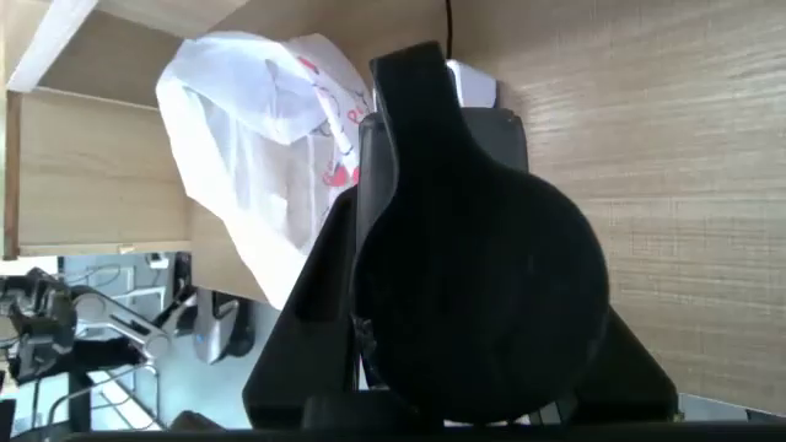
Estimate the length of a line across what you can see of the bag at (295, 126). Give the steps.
Real span: about 22.8 cm
Opposite edges: (198, 201), (360, 78)
Span in pixels = sqrt((360 - 198)^2 + (201 - 78)^2) = 203 px
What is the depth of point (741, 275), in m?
0.251
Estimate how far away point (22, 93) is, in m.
0.615
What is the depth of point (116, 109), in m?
0.700
